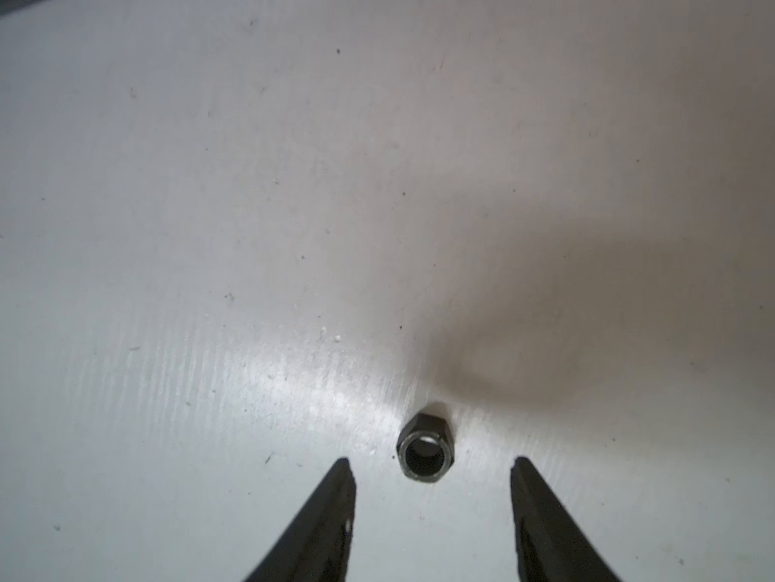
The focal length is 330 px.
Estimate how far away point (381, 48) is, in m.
0.13
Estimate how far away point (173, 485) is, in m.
0.14
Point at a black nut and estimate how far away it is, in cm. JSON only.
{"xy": [426, 442], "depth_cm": 13.4}
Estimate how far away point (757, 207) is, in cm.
12.7
